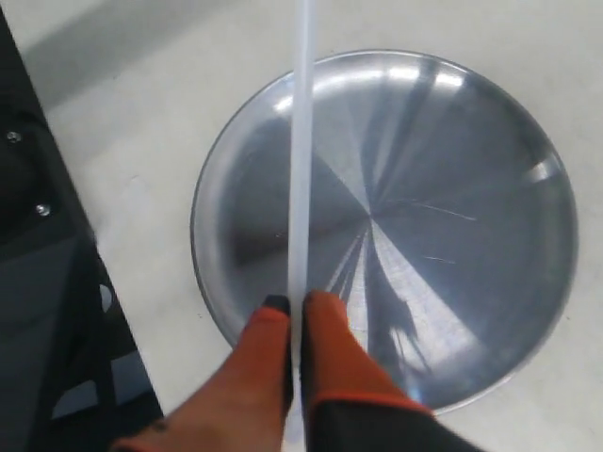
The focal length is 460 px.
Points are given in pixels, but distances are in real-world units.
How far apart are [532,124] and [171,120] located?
0.280 metres

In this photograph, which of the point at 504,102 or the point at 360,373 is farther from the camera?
the point at 504,102

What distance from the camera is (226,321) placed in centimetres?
32.1

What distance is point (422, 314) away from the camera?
0.311 metres

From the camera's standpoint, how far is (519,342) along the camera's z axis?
0.290 meters

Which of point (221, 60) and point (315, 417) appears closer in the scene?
point (315, 417)

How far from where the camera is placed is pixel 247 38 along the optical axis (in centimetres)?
40.8

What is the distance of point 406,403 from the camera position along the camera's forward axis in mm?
72

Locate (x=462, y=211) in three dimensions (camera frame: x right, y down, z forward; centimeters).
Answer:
(11.4, 0.3, 32.7)

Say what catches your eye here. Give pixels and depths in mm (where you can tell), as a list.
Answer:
- black structure (46,282): 357 mm
- thin flexible stick (301,140)

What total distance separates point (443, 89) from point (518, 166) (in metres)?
0.078

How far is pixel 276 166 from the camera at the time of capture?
359 millimetres

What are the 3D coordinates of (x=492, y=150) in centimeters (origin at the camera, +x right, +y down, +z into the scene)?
(13.7, -4.0, 33.3)

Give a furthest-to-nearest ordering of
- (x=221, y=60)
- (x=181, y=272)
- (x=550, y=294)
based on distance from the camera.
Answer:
1. (x=221, y=60)
2. (x=181, y=272)
3. (x=550, y=294)

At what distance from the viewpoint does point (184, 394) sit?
32.3cm

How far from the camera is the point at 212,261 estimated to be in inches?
13.33

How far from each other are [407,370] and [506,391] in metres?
0.060

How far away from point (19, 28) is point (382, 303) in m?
0.431
